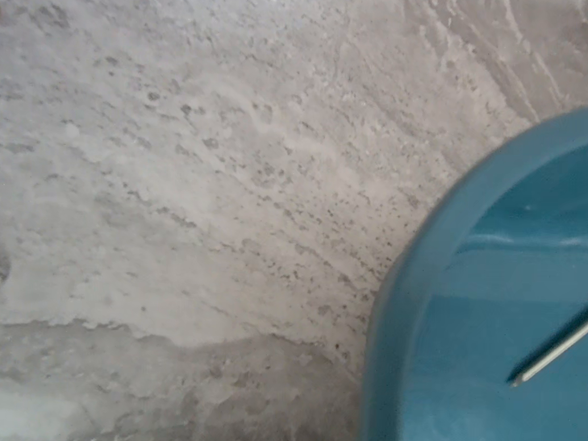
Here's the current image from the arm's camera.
Operator: Find the distance between pixel (274, 284) and the camera. (Unit: cm) A rough figure will do. Answer in a sentence.
Robot: Pixel (274, 284) has a depth from the camera of 11 centimetres.
Operator: I'd like the distance from the camera to pixel (149, 394). (Unit: cm) A rough figure will do. Answer in a sentence.
Robot: The distance from the camera to pixel (149, 394) is 11 centimetres.
Operator: what is distance between pixel (274, 284) and pixel (152, 257)
(Unit: cm) A rough figure will do. Answer in a sentence.
Robot: The 3D distance between pixel (274, 284) and pixel (152, 257) comes to 3 centimetres.
